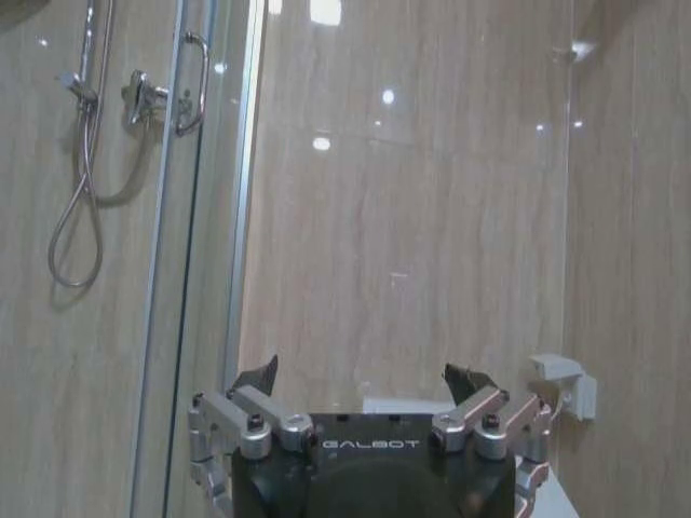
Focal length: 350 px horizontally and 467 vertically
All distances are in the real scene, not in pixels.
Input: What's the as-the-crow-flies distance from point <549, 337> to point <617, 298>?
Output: 22.5 cm
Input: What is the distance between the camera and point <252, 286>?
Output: 109.0 cm
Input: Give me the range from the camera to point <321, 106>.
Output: 116.3 cm
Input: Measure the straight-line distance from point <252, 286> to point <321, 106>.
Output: 49.6 cm
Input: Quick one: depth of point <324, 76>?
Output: 117.5 cm
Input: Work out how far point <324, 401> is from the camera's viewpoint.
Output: 108.3 cm
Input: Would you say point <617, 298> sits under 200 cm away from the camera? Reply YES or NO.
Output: YES
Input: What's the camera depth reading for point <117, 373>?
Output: 104.3 cm
